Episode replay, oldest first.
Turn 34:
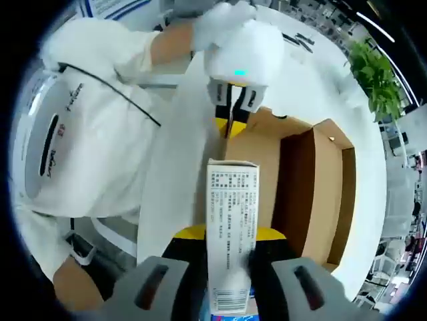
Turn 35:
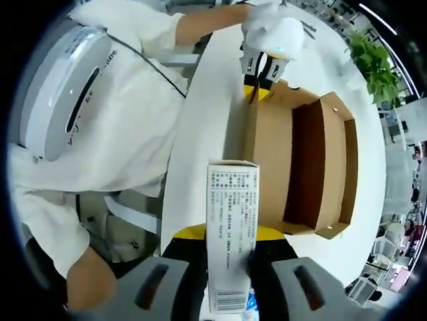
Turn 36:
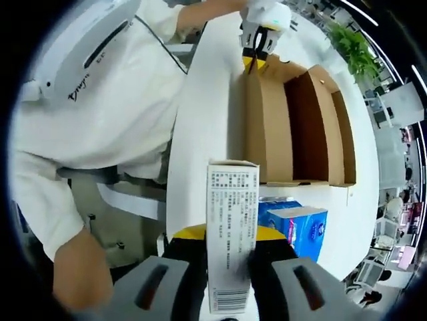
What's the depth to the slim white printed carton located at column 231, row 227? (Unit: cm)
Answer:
6.8 centimeters
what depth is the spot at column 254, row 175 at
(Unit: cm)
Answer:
7.1 centimeters
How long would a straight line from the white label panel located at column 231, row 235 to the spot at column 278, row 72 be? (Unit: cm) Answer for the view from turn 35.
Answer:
24.6 centimeters
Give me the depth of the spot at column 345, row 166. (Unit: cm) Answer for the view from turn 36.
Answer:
29.1 centimeters
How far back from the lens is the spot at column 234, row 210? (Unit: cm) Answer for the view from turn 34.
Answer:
6.8 centimeters
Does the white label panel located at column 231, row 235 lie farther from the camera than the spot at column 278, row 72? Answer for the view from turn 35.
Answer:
no
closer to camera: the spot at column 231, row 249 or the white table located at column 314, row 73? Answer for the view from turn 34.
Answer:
the spot at column 231, row 249
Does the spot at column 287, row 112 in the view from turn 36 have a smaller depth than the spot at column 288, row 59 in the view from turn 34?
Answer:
yes
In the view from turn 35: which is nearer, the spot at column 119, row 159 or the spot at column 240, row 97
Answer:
the spot at column 119, row 159
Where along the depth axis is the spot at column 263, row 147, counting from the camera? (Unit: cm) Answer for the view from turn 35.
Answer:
30.1 centimeters
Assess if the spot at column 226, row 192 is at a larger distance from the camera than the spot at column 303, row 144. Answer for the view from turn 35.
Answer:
no
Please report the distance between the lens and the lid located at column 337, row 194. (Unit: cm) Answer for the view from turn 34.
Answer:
23.9 centimeters
